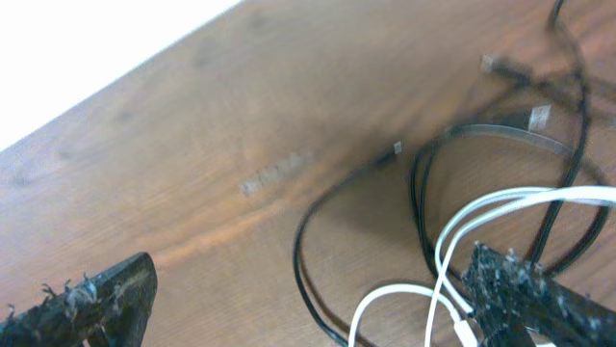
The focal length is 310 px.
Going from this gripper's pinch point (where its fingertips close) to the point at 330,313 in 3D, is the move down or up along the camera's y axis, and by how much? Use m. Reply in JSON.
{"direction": "down", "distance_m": 0.075}

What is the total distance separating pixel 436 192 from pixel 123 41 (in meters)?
0.46

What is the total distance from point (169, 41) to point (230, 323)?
1.336ft

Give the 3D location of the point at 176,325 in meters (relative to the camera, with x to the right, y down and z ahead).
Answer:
(-0.116, 0.139, 0.281)

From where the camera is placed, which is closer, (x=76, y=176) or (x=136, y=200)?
(x=136, y=200)

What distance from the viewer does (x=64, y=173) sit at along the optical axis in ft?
1.42

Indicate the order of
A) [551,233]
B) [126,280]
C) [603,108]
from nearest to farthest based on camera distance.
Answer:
[126,280], [551,233], [603,108]

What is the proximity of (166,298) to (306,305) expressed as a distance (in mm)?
142

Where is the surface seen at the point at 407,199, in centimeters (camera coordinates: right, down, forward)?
(8.4, 2.2, 25.6)

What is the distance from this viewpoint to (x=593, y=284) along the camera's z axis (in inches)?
7.68

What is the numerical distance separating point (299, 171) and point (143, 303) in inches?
8.72

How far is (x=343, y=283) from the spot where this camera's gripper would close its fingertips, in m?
0.16

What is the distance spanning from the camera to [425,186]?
0.26m

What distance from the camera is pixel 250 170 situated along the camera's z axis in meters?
0.32

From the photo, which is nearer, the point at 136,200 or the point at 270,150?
the point at 270,150

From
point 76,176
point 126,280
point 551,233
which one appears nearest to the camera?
point 126,280

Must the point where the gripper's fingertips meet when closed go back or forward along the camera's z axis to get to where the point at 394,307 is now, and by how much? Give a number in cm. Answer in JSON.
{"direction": "forward", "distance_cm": 13.3}

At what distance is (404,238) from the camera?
0.802ft

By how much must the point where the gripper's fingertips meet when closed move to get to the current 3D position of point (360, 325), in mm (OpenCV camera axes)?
(41, 79, 136)

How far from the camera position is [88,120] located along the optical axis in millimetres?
463

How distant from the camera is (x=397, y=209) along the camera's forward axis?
25.5 cm

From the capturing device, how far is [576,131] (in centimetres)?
23.3

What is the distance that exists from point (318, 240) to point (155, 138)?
258mm

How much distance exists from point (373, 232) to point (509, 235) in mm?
96

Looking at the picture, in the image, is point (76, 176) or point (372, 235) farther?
point (76, 176)

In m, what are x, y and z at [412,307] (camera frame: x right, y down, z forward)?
(0.077, 0.098, 0.224)

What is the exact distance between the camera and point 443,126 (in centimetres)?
27.1
